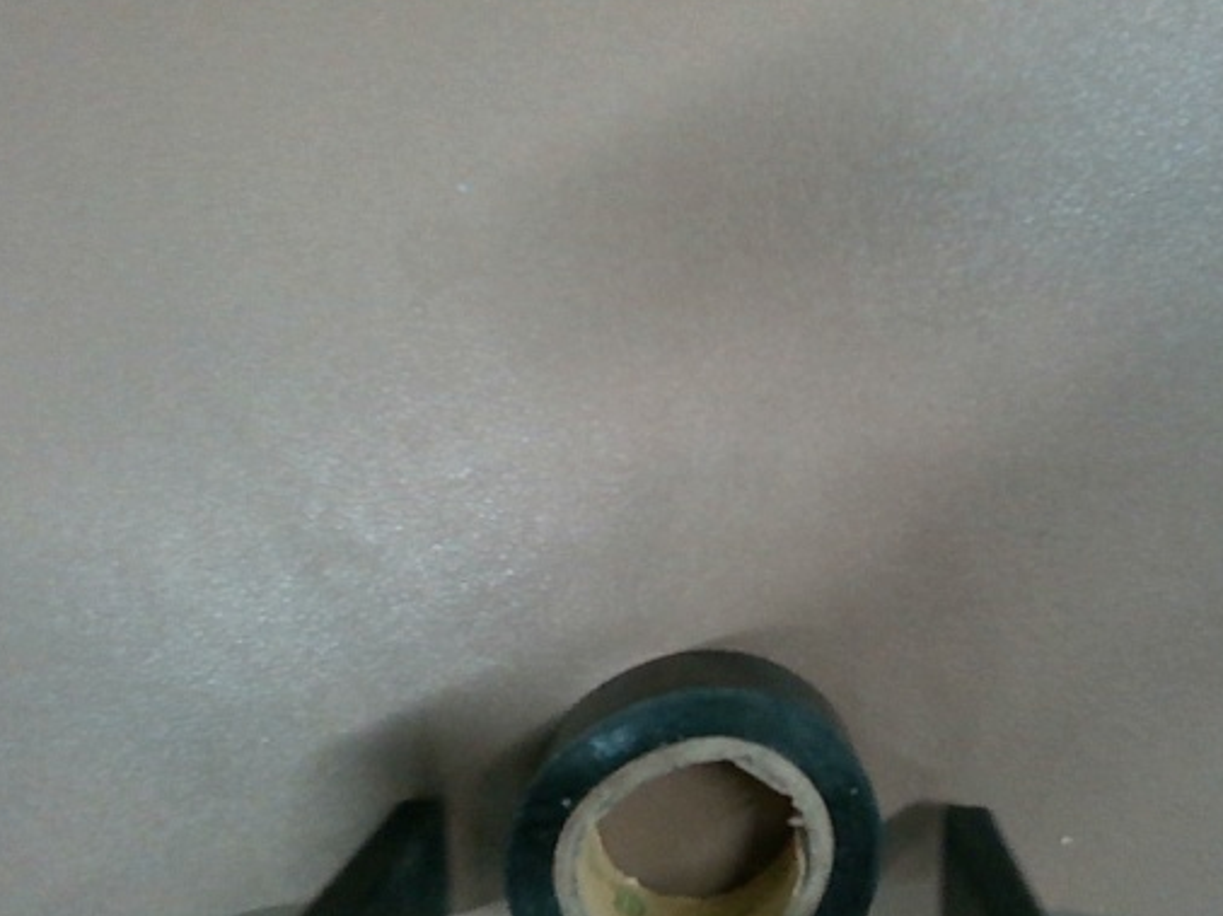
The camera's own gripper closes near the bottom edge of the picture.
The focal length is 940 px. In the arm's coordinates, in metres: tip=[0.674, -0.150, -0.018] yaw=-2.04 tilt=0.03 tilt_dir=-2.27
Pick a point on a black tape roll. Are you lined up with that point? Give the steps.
Black tape roll: pixel (699, 837)
Where the gripper would land: (693, 874)
Offset right in the picture ≈ 0.001 m
Offset up in the picture ≈ 0.013 m
Picture right, in the arm's axes = (cos(yaw), sin(yaw)) = (cos(-2.04), sin(-2.04)) = (-0.452, -0.892)
Picture up, in the arm's axes = (-sin(yaw), cos(yaw)) = (0.892, -0.452)
Move = offset right * picture right + offset up * picture up = 0.001 * (-0.452, -0.892) + 0.013 * (0.892, -0.452) = (0.011, -0.007) m
Goal = tip + move = (0.674, -0.150) + (0.011, -0.007) = (0.685, -0.157) m
Length of the move = sqrt(0.011^2 + (-0.007)^2) = 0.013 m
Lined up (within 0.02 m)? 0.013 < 0.02, so yes
